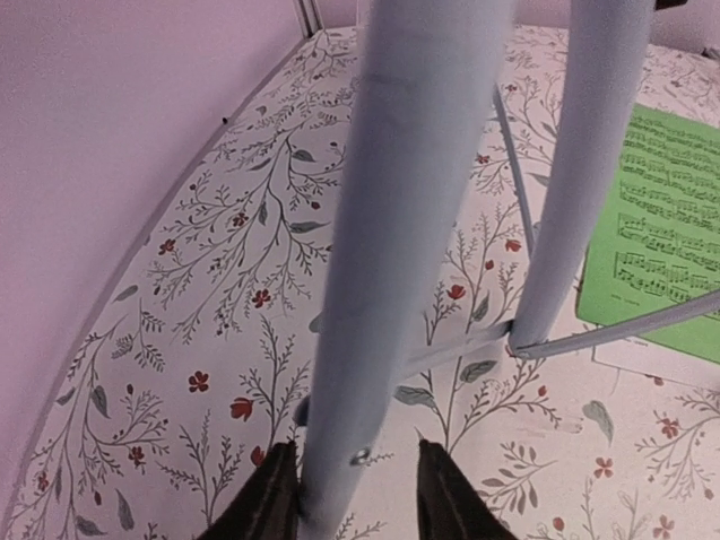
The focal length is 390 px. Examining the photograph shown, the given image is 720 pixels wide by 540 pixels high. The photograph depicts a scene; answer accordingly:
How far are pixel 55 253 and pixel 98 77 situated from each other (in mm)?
173

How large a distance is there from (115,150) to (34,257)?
0.134 metres

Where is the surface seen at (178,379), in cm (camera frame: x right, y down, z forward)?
(-12.6, 7.6, 24.1)

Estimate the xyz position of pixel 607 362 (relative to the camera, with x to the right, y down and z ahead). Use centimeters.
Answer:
(14.7, 5.5, 19.2)

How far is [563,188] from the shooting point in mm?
100

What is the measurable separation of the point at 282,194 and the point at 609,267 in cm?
26.9

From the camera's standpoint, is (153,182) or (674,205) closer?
(674,205)

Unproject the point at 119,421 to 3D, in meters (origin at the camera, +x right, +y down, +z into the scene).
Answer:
(-0.174, 0.111, 0.227)

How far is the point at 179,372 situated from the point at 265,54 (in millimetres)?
496

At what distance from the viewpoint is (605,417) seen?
0.572 ft

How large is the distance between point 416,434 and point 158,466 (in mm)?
165

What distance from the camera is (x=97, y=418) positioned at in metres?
0.231

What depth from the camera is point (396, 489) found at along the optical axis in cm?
17.9

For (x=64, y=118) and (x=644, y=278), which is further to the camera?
(x=64, y=118)

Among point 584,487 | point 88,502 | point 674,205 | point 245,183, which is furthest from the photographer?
point 245,183

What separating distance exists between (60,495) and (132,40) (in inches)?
16.74

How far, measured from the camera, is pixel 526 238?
0.833ft

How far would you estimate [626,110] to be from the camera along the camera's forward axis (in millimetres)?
75

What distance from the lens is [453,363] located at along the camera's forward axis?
0.214 m

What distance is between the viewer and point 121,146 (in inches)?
12.81

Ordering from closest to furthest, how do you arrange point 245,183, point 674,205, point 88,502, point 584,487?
point 584,487, point 88,502, point 674,205, point 245,183

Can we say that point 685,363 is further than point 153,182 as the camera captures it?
No

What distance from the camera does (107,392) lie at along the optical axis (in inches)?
9.56
